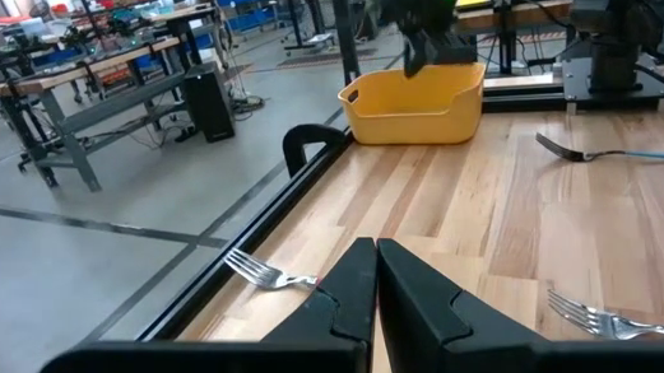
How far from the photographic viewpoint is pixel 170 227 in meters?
2.450

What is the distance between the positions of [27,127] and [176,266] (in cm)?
221.0

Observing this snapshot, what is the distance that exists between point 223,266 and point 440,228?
0.722ft

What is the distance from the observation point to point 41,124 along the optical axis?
3524 mm

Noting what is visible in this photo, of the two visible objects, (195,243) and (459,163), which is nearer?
(459,163)

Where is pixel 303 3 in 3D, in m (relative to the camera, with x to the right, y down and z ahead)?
(-0.429, -2.814, 6.317)

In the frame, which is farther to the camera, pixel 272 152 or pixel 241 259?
pixel 272 152

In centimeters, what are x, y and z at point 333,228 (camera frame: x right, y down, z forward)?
(0.1, 4.6, 45.7)

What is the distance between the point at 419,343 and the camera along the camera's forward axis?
0.069 metres

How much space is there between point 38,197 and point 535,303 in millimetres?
3907

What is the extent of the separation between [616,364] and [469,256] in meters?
0.352

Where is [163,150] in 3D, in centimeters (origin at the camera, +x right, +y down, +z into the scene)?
(-149.8, -31.8, 370.1)

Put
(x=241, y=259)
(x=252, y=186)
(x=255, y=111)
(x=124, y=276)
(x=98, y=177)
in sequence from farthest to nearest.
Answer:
(x=255, y=111) > (x=98, y=177) > (x=252, y=186) > (x=124, y=276) > (x=241, y=259)

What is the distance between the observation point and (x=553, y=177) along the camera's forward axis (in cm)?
45.1

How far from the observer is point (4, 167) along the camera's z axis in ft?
13.752

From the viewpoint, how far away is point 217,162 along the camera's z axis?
126.54 inches

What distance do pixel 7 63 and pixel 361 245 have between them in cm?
407.0

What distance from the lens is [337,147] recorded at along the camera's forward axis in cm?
62.5

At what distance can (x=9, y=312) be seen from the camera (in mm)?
2026

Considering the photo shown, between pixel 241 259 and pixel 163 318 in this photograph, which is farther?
pixel 241 259

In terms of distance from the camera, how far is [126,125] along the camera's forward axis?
149.04 inches

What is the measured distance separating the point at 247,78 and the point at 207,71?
2103 mm

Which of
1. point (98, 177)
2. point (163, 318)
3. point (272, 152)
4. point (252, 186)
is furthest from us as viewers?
point (98, 177)
